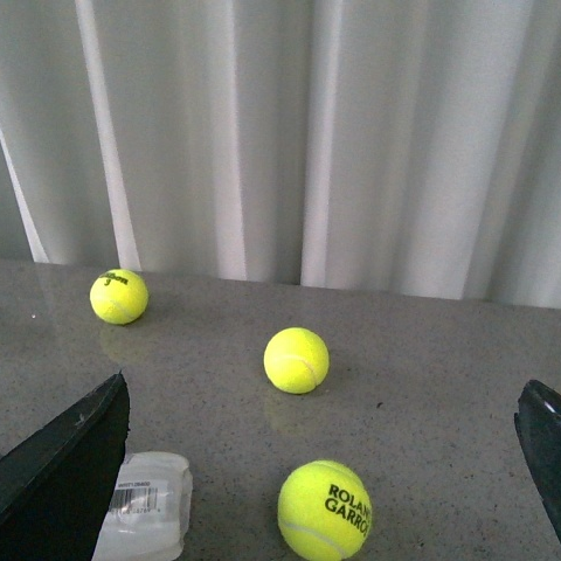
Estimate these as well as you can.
How close are the fingertips to the tennis ball at <325, 511>, distance-wise? In centimetres, please. 24.2 centimeters
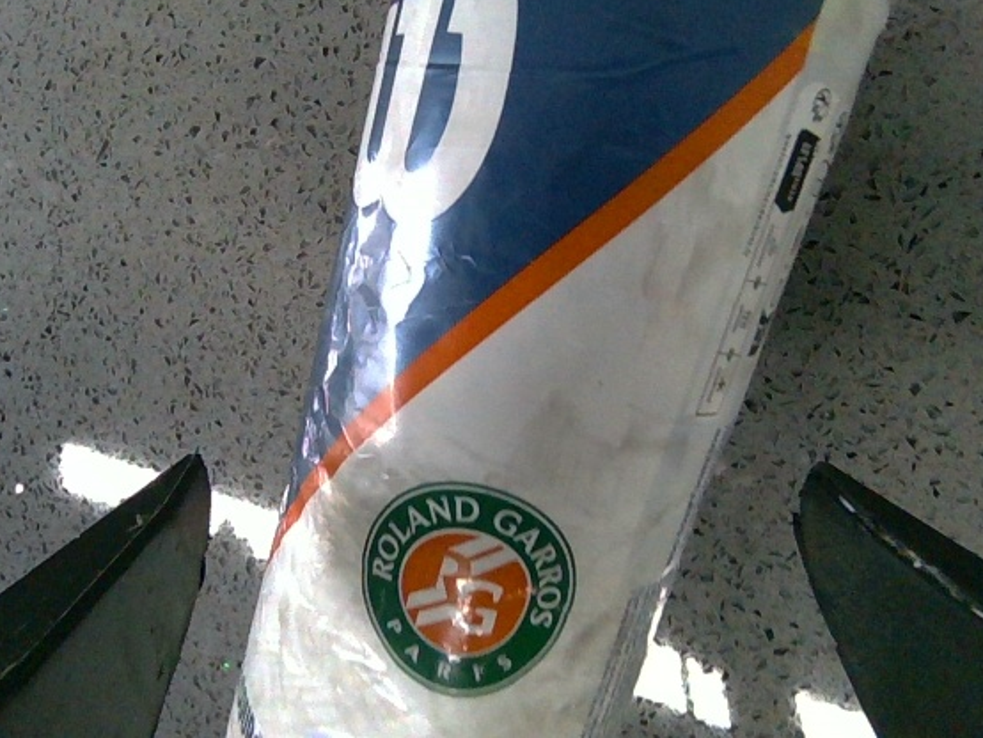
How close are the fingertips to the can, distance-wise? In centimetres, please. 5.6 centimeters
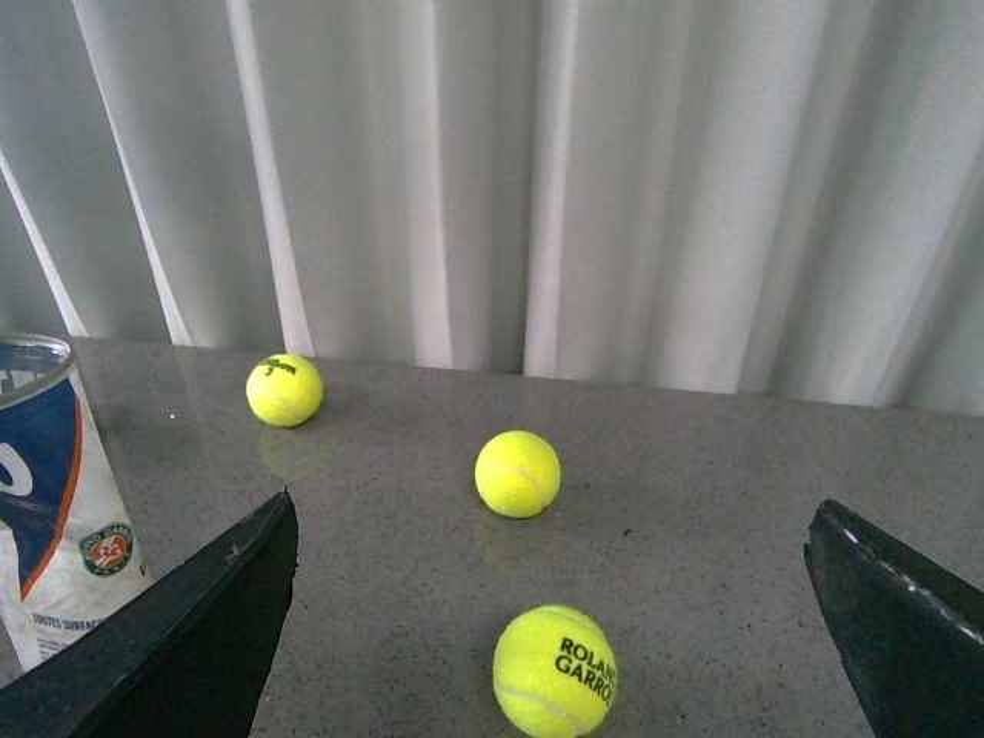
How close are the fingertips to the can, distance-wise? In centimetres, please. 26.0 centimeters
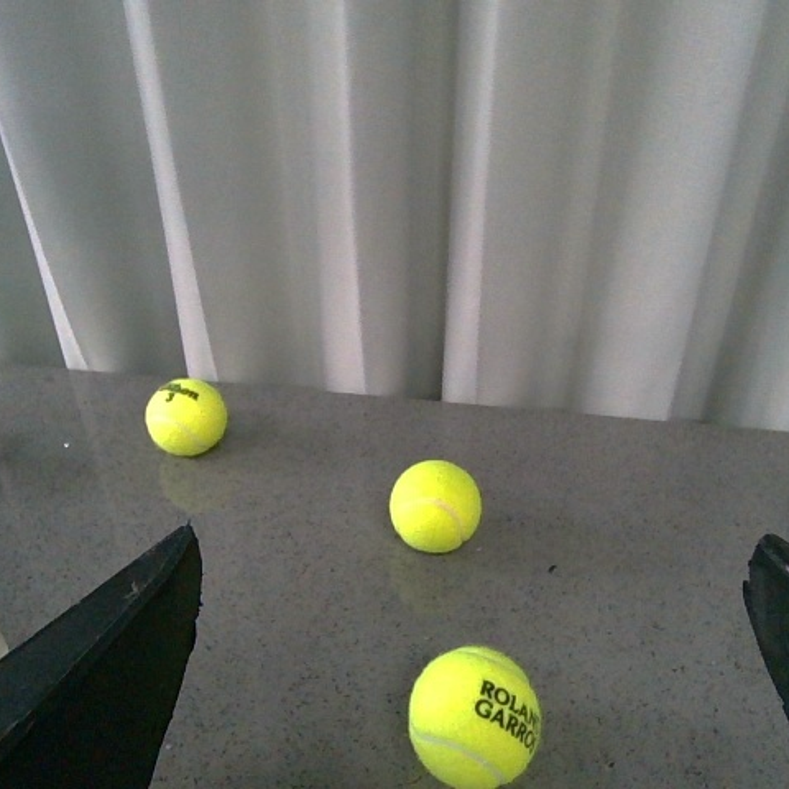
How close are the fingertips to the tennis ball at <472, 702>, distance-wise? In centimetres, please. 23.9 centimeters
